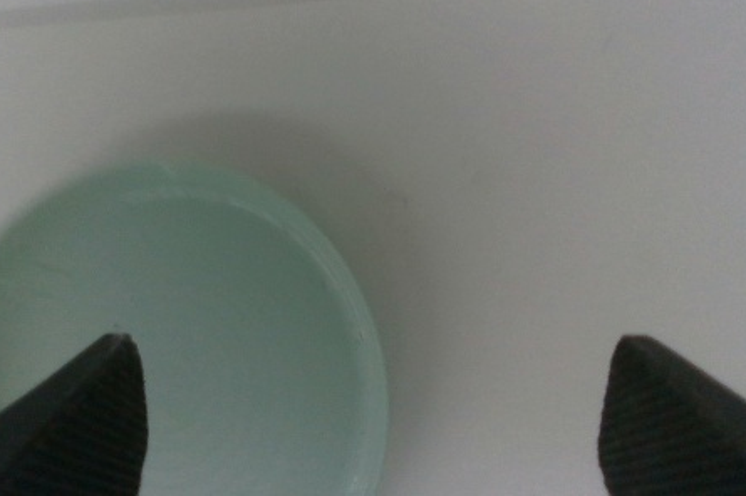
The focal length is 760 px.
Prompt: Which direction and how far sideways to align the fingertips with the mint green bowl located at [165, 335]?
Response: 7.6 centimetres to the left

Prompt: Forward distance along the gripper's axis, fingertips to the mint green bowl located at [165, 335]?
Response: 18.1 centimetres

